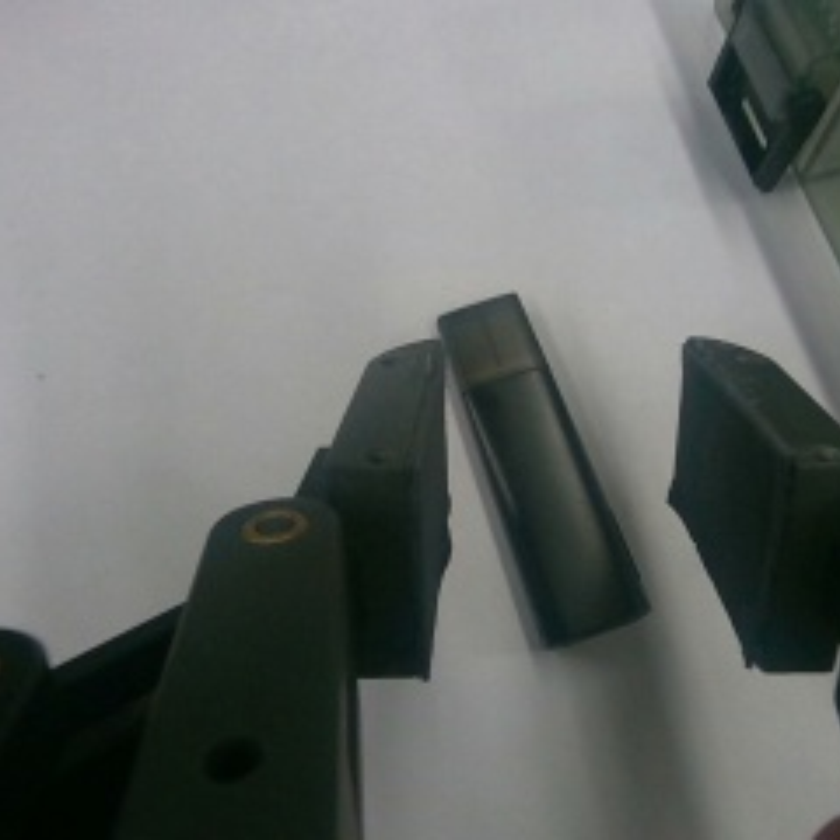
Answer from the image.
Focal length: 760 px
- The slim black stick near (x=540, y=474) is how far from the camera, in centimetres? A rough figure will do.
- 13 cm.
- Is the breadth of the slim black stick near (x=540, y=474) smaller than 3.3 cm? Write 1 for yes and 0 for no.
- 1
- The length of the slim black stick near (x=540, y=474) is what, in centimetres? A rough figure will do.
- 6 cm.
